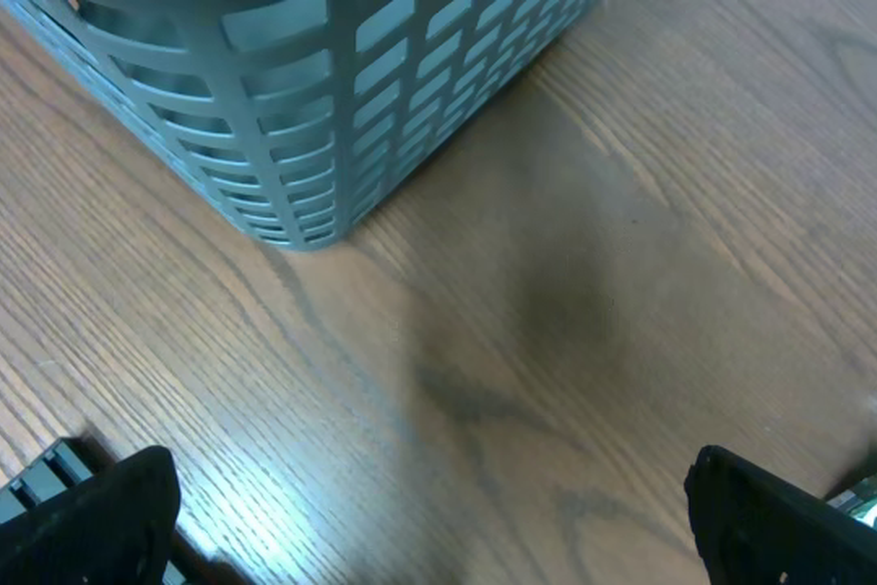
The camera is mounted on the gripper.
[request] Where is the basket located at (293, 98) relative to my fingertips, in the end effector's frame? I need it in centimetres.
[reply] Left by 4.0 cm, then up by 5.5 cm, then forward by 9.7 cm
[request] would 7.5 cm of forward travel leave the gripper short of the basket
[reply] Yes
